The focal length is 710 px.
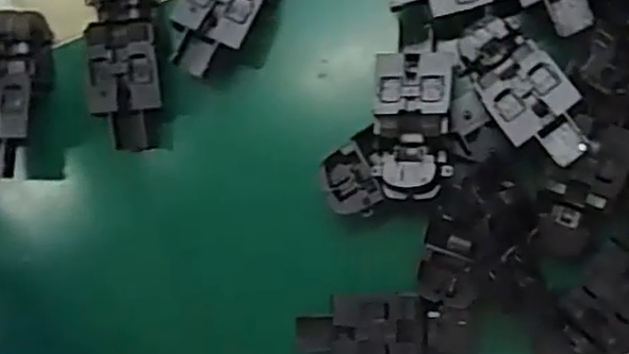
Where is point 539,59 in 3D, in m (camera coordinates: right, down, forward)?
(0.123, -0.065, 0.373)

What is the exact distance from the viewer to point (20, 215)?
497 mm

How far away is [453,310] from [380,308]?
42 millimetres

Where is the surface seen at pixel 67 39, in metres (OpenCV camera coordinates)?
(-0.143, -0.082, 0.482)

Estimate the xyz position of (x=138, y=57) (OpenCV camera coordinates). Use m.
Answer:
(-0.095, -0.068, 0.444)

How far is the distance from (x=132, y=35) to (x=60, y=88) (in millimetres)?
70

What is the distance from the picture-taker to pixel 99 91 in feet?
1.48

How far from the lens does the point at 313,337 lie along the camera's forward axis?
0.41m

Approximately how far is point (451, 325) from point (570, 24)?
0.18 meters

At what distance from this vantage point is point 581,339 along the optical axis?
0.38 metres

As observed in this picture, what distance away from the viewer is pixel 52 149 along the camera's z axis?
0.49 metres

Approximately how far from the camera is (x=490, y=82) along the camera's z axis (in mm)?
386

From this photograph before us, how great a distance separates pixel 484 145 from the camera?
0.40 m

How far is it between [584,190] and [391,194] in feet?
0.35

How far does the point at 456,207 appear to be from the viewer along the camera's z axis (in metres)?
0.40

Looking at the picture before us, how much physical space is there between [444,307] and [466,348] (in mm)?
31

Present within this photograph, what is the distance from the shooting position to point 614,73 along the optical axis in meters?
0.35
